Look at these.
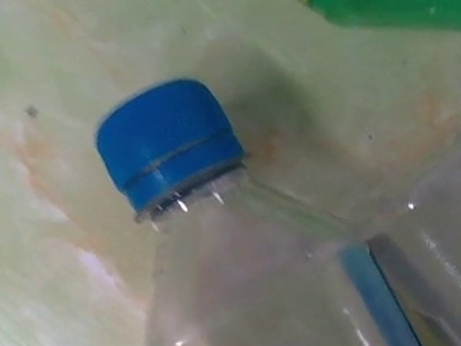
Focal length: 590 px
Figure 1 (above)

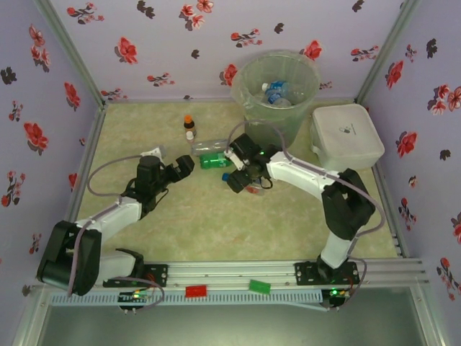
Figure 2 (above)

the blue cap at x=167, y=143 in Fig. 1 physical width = 2.9cm
